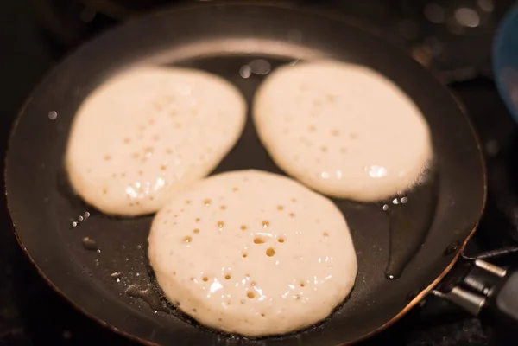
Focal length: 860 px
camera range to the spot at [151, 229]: 43.8 cm.
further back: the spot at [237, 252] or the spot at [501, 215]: The spot at [501, 215].
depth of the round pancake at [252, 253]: 42.0 cm.
